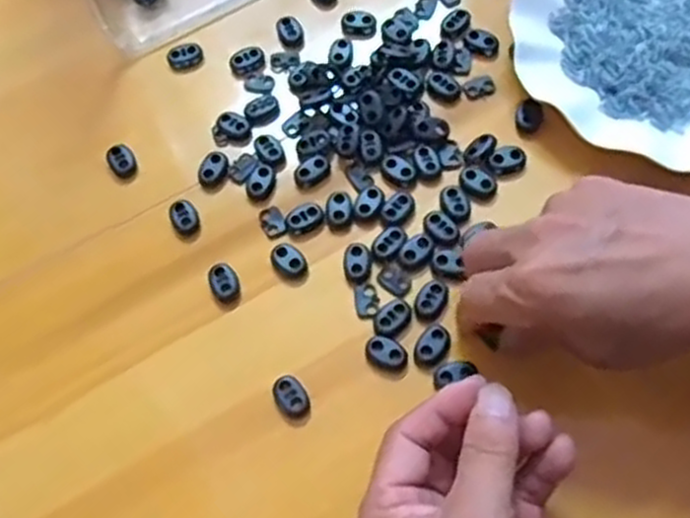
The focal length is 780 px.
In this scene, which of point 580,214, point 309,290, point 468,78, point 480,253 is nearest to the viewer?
point 580,214

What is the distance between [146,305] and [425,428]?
167 millimetres

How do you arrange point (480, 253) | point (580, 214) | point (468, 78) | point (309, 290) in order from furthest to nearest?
point (468, 78) > point (309, 290) > point (480, 253) > point (580, 214)

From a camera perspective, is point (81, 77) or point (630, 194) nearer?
point (630, 194)

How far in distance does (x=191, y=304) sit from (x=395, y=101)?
0.162 meters

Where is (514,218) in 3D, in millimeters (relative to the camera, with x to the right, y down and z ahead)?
(93, -23, 425)

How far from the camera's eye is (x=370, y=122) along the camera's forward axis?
17.43 inches

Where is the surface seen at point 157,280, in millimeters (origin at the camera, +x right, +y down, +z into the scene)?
(-101, 11, 420)

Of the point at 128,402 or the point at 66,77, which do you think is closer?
the point at 128,402

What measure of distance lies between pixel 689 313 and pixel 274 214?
219mm

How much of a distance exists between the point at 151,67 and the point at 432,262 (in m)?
0.217

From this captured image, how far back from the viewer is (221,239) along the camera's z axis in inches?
16.87

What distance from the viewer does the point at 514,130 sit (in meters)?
0.446

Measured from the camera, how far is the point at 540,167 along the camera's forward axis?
0.432m

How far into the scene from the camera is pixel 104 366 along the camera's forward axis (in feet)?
1.300

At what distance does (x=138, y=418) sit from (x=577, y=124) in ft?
0.900

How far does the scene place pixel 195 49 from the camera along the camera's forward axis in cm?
47.3

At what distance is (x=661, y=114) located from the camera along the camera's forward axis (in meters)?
0.428

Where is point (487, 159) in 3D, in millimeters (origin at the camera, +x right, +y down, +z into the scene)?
(80, -56, 431)

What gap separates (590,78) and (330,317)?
201 millimetres

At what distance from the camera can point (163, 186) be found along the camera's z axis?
445mm

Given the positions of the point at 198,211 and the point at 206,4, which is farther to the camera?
the point at 206,4

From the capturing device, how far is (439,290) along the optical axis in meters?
0.406
